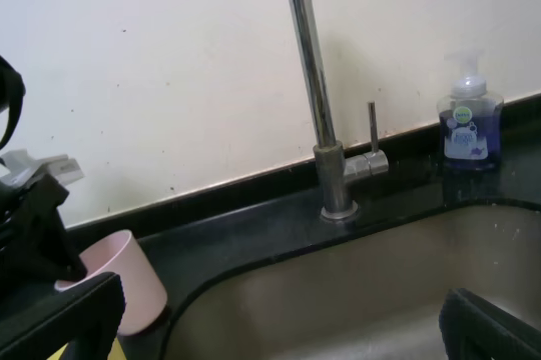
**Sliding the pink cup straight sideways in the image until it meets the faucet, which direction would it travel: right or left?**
right

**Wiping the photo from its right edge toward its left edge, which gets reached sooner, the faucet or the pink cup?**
the faucet

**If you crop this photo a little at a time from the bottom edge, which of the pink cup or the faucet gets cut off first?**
the pink cup

